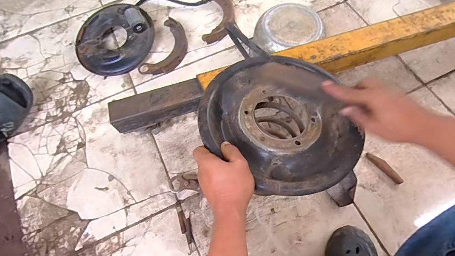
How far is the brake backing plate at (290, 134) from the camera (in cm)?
45.7
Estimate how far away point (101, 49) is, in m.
0.87
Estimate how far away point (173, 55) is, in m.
0.90
